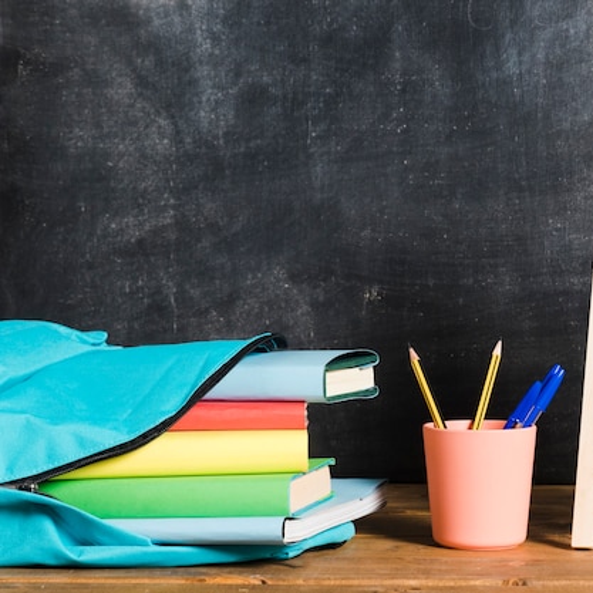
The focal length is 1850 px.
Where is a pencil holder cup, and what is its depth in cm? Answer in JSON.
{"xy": [479, 484], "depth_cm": 139.3}
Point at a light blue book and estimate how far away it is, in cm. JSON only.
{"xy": [268, 526], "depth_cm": 132.6}
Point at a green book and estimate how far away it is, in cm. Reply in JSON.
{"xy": [196, 495], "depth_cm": 134.7}
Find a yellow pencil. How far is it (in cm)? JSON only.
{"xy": [488, 387], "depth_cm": 144.6}
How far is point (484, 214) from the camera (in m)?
1.710
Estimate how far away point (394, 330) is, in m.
1.716
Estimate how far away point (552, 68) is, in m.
1.709
